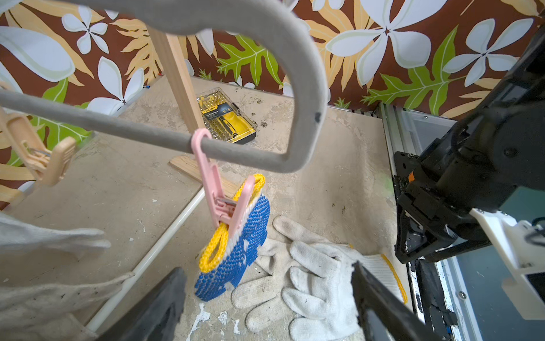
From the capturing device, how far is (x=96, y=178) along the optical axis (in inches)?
15.37

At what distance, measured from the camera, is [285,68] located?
0.206ft

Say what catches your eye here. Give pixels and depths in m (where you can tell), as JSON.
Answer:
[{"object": "grey hanger", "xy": [307, 87]}, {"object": "pink clip", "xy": [217, 190], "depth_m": 0.121}, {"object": "blue-dotted glove", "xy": [235, 258], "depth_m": 0.184}]

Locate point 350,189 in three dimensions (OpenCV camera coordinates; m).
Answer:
(0.170, 0.039, 0.425)

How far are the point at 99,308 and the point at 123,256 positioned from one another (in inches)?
2.56

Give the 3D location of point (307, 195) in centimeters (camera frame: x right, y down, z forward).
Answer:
(7.4, 4.8, 40.8)

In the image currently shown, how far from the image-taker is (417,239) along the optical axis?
0.263m

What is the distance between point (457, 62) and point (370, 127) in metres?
0.242

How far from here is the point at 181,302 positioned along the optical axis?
9.2 centimetres

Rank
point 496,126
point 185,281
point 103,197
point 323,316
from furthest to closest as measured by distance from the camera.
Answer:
point 103,197
point 323,316
point 496,126
point 185,281

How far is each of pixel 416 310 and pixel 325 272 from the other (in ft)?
0.527

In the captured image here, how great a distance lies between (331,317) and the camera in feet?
0.910

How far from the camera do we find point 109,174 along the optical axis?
39.8cm

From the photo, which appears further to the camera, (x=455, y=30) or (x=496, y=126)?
(x=455, y=30)

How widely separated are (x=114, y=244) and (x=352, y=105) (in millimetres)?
703

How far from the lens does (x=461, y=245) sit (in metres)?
0.254

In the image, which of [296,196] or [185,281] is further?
[296,196]

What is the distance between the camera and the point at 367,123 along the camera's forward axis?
1.840 feet
